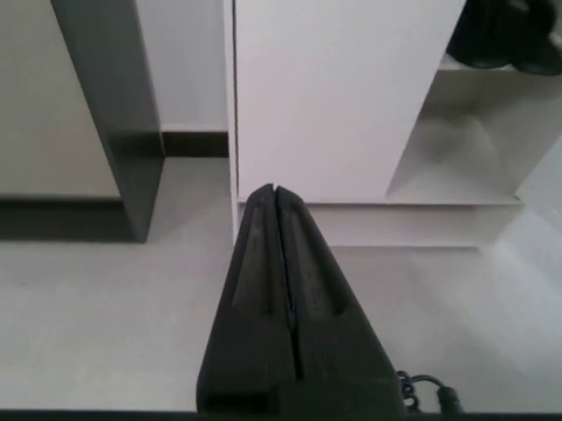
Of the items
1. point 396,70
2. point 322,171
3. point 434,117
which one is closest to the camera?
point 396,70

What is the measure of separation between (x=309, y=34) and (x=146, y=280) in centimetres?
41.4

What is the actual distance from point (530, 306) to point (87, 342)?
2.122ft

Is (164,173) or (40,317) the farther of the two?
(164,173)

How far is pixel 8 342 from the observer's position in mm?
488

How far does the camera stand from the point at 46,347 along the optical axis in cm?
48.9

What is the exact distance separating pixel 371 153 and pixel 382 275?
0.222 m

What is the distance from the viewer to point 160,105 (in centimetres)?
66.9

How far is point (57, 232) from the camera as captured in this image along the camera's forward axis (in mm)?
581

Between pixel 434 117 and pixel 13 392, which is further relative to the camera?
pixel 434 117

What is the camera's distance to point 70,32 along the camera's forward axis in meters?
0.346

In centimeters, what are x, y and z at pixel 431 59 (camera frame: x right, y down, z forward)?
(14.7, -15.0, 39.3)

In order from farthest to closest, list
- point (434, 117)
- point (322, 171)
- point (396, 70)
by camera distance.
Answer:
point (434, 117)
point (322, 171)
point (396, 70)

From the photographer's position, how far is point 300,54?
38.3cm

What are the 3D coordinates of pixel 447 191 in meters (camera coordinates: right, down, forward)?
(0.231, -0.027, 0.560)

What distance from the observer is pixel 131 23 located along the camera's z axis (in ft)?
1.706

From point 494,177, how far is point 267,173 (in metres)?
0.332

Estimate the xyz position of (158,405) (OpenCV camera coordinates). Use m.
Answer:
(-0.157, 0.250, 0.468)

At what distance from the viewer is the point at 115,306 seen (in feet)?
1.762

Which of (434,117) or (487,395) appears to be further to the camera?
(434,117)

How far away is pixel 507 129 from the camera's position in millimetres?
572

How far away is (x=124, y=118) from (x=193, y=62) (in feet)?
0.573

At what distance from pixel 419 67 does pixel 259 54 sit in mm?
163
